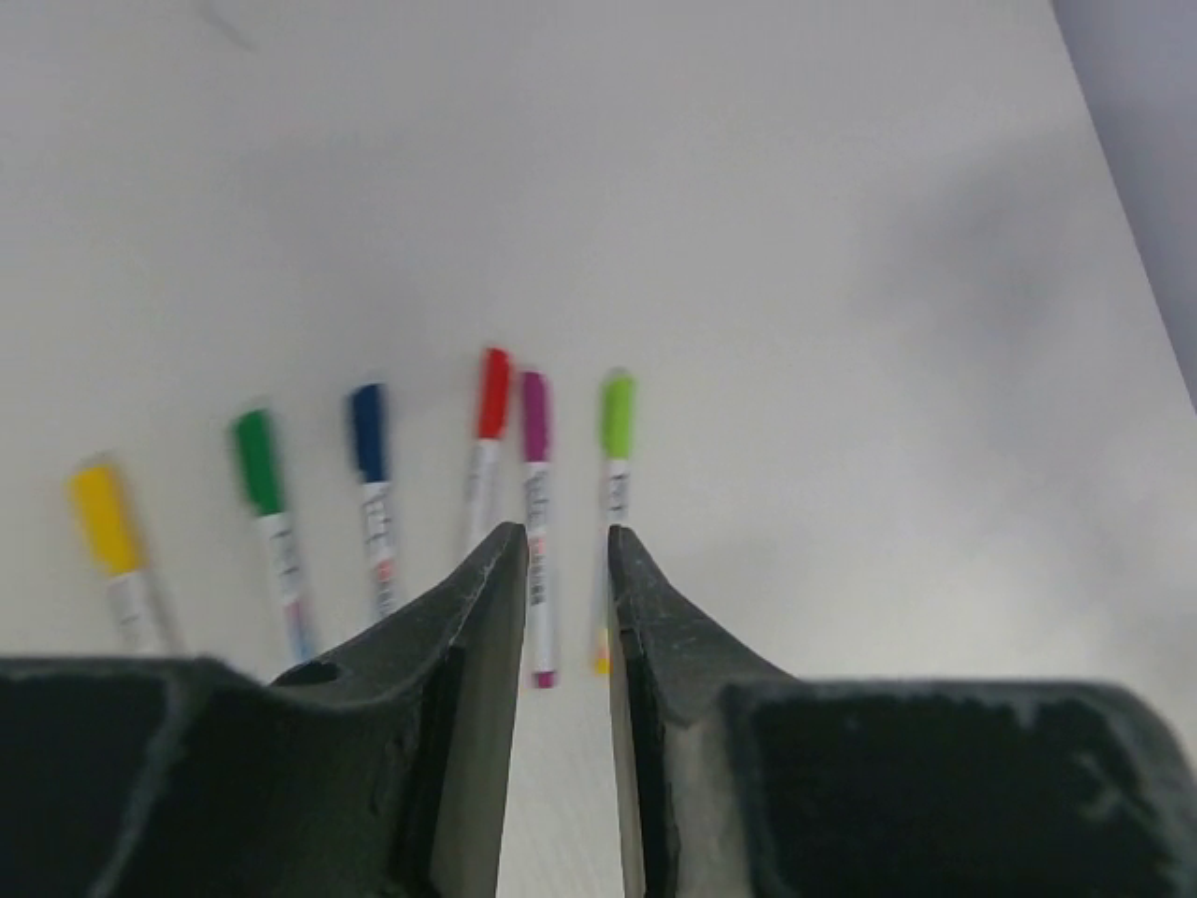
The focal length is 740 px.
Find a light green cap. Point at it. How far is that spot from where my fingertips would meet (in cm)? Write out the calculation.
Where the fingertips would meet: pixel (602, 546), depth ≈ 14.9 cm
Light green cap: pixel (621, 384), depth ≈ 36.4 cm
Forward = object depth − fingertip depth = 36.4 − 14.9 = 21.5 cm
Right of the fingertips ≈ 1.1 cm
Down from the fingertips ≈ -5.3 cm
Distance = √(forward² + right² + down²) = √(21.5² + 1.1² + (-5.3)²) = 22.2 cm
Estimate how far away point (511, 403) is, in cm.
33.7
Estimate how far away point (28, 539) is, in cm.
25.6
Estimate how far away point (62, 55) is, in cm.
28.2
